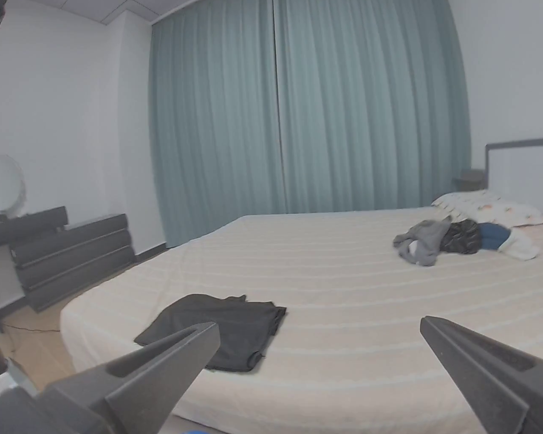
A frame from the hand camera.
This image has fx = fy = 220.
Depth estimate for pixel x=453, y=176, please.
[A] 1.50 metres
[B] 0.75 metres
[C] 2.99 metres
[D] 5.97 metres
A

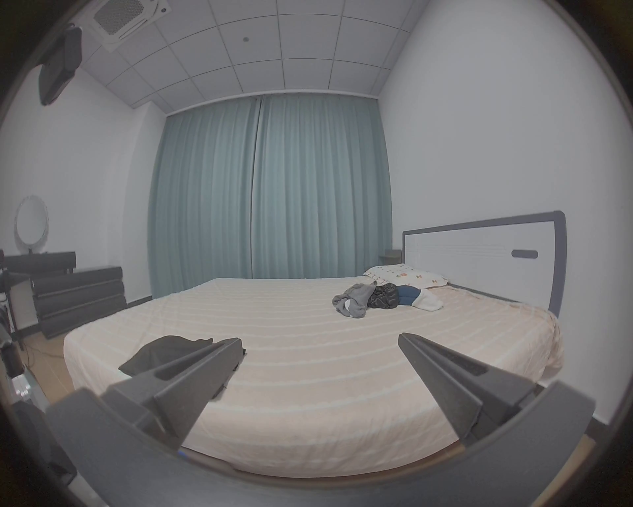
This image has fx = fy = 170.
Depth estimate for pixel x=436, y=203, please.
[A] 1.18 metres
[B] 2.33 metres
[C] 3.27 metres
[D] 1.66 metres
A

